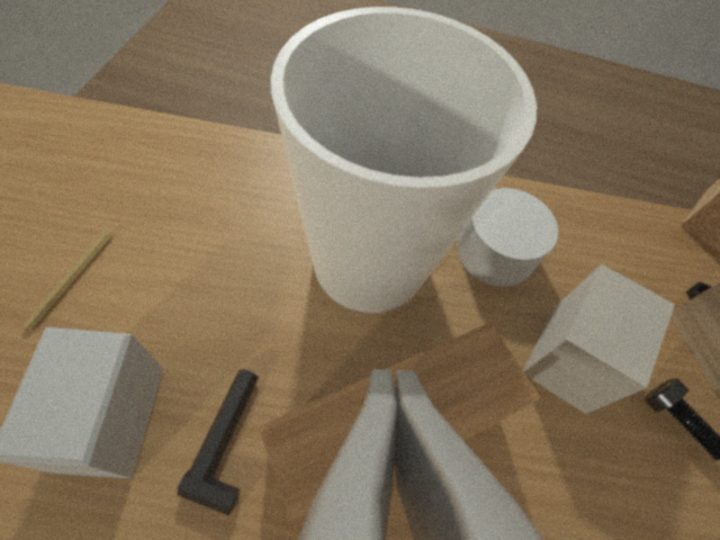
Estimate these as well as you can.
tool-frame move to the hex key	left 2.3 in / down 1.1 in / forward 1.0 in
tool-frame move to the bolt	right 4.5 in / down 1.0 in / forward 1.7 in
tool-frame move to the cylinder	right 2.1 in / up 1.5 in / forward 2.9 in
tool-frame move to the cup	right 0.2 in / up 3.3 in / forward 2.6 in
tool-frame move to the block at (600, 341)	right 2.9 in / up 0.3 in / forward 1.2 in
